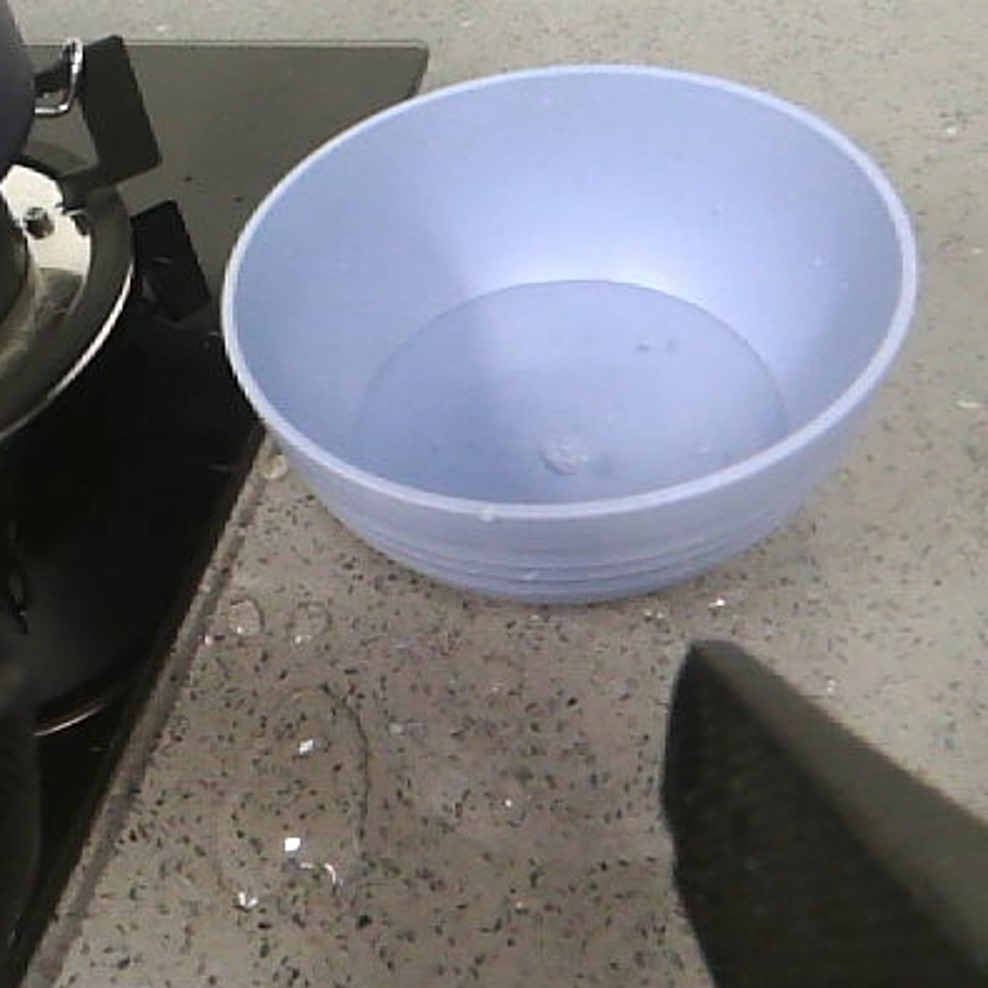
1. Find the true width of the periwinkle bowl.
The breadth of the periwinkle bowl is about 13.5 centimeters.
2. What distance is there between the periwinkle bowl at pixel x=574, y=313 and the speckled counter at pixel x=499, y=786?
The distance of the periwinkle bowl from the speckled counter is about 13.3 centimeters.
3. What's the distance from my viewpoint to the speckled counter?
Looking through the camera, the speckled counter is about 26.2 centimeters away.
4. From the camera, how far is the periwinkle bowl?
The z-distance from the camera to the periwinkle bowl is 33.6 centimeters.
